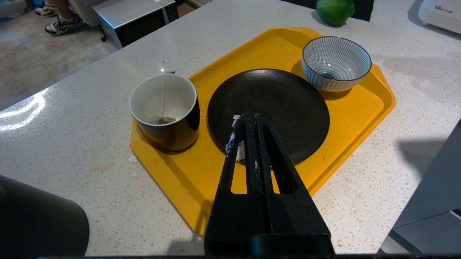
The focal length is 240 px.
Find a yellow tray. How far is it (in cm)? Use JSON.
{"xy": [184, 172], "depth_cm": 36.0}
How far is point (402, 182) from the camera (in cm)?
35.3
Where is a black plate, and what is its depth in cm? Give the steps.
Position in the image: (269, 92)
Edges: (209, 102), (329, 124)
Size in the image = sqrt((329 - 209)^2 + (124 - 102)^2) = 122 px
Physical size ≈ 20.6 cm
Depth = focal length * physical size / size in the image = 240 * 20.6 / 122 = 40.5 cm
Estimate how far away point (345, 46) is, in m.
0.441
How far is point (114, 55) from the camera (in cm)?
51.2
